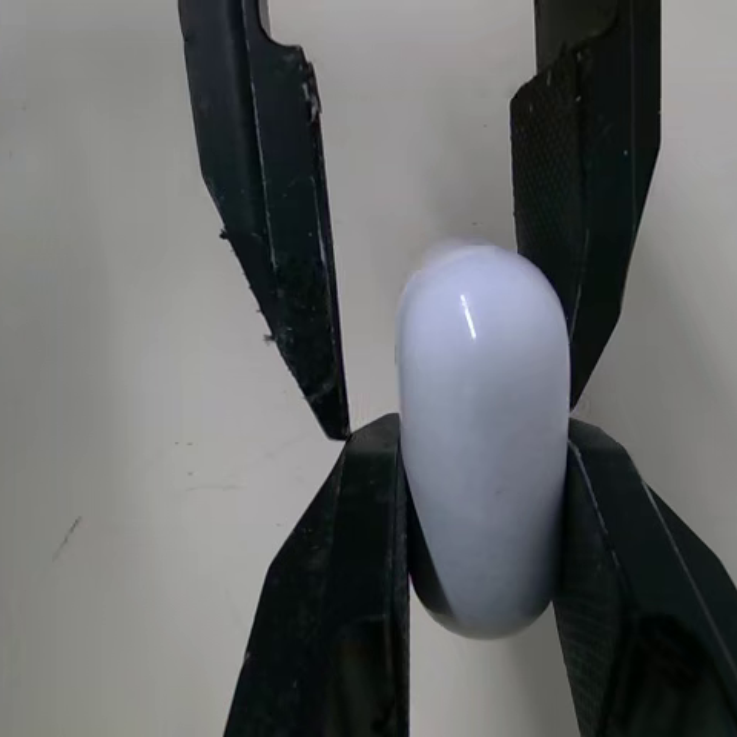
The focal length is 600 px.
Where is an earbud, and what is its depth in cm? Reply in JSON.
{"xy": [482, 346], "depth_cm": 6.5}
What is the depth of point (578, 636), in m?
0.070
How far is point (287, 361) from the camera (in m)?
0.083
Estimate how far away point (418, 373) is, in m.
0.068
